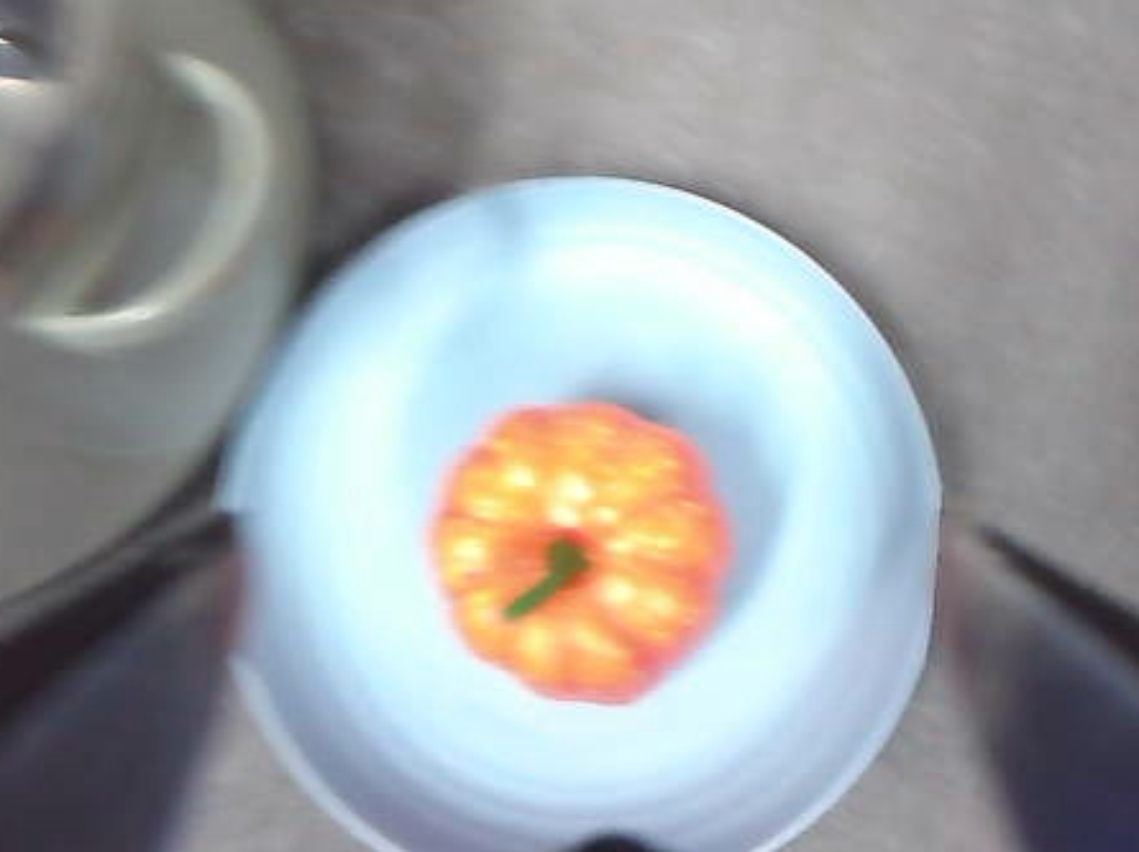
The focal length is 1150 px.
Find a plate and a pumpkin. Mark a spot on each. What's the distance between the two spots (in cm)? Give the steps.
Plate: pixel (781, 374), depth ≈ 34.4 cm
Pumpkin: pixel (577, 548), depth ≈ 28.1 cm
Gap across the image ≈ 7.2 cm
Depth gap = 34.4 - 28.1 = 6.3 cm
Distance = sqrt(gap across the image^2 + depth gap^2) = sqrt(7.2^2 + 6.3^2) = 9.6 cm
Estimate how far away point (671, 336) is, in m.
0.354
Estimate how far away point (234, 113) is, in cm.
25.9
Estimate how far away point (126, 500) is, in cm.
32.2
